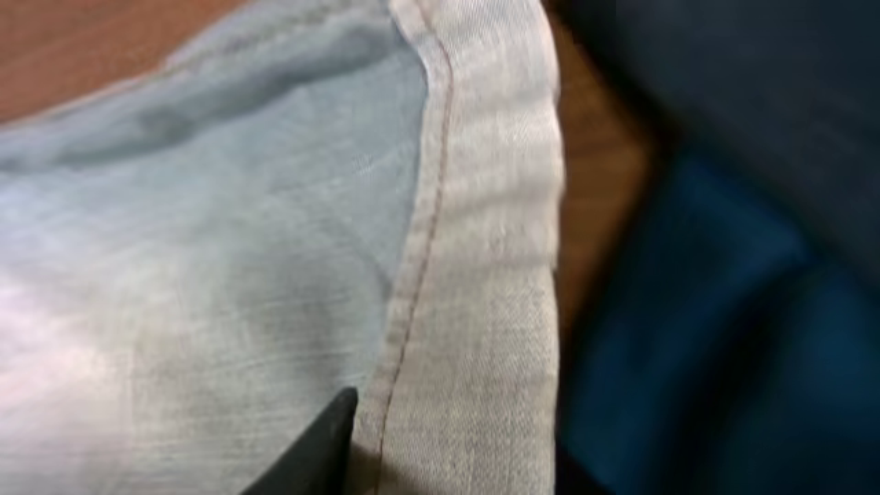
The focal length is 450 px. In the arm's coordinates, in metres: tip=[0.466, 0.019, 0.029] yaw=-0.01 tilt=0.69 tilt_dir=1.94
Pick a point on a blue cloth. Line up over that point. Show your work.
Blue cloth: at (722, 391)
Spot straight below the gripper: (468, 392)
Offset right in the image ≈ 0.061 m
Offset up in the image ≈ 0.004 m
Image right, in the arm's axes = (cos(yaw), sin(yaw)) = (cos(-0.01), sin(-0.01)) = (1.000, -0.010)
Image up, in the arm's axes = (-sin(yaw), cos(yaw)) = (0.010, 1.000)
Move = offset right · image right + offset up · image up = 0.061 · (1.000, -0.010) + 0.004 · (0.010, 1.000) = (0.061, 0.003) m
New position = tip + move = (0.466, 0.019) + (0.061, 0.003) = (0.527, 0.022) m
Distance to move = √(0.061² + 0.003²) = 0.061 m
Lined up before moving (within 0.02 m)? 0.061 ≥ 0.02, so no
